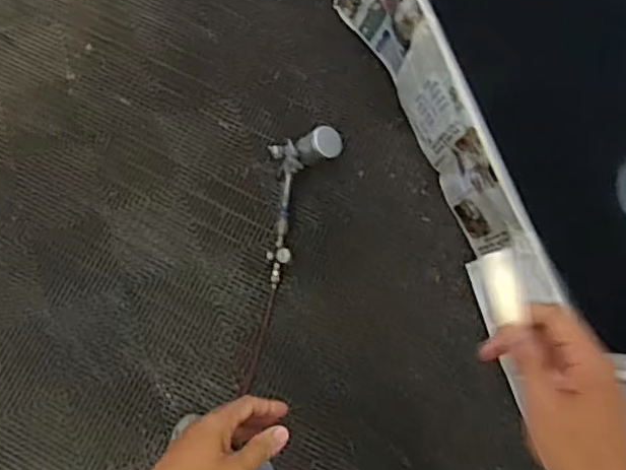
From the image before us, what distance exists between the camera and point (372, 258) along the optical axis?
62.68 inches

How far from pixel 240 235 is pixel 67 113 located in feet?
1.984

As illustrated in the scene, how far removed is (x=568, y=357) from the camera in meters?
0.452

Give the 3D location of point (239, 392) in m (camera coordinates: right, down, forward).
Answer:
(-0.180, 0.381, 1.501)

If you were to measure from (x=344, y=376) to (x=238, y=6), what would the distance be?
1.060 metres

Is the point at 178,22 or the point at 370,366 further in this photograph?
the point at 178,22

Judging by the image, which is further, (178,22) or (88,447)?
(178,22)

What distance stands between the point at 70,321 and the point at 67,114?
567 mm

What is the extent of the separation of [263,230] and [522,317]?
1121 millimetres

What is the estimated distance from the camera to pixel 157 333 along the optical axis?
1.546 meters

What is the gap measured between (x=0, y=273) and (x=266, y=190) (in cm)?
71.7

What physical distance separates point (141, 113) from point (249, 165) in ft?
1.124

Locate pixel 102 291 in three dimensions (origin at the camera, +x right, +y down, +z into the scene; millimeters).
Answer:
(-544, 145, 1559)

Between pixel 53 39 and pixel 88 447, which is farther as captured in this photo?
pixel 53 39

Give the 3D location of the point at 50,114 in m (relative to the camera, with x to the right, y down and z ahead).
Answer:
(-0.732, -0.337, 1.642)

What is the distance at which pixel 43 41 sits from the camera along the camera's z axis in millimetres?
1653

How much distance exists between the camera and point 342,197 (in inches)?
63.57

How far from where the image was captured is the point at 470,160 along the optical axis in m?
1.349

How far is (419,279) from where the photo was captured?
1.566 meters

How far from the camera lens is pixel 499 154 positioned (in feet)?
4.064

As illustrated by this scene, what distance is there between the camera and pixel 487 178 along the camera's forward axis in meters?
1.296
